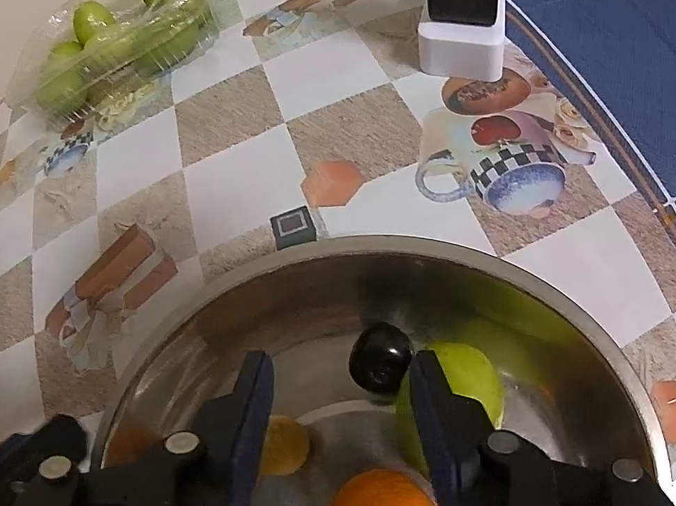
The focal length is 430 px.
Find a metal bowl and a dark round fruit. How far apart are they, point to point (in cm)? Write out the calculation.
Metal bowl: at (303, 304), depth ≈ 17.4 cm
Dark round fruit: at (380, 357), depth ≈ 15.3 cm
Gap across the image ≈ 3.5 cm
Depth gap = 17.4 - 15.3 = 2.1 cm
Total distance = √(gap across the image² + depth gap²) = √(3.5² + 2.1²) = 4.1 cm
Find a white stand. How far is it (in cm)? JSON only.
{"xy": [453, 49], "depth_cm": 20.6}
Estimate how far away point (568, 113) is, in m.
0.199
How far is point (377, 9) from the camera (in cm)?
26.0
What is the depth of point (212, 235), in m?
0.214
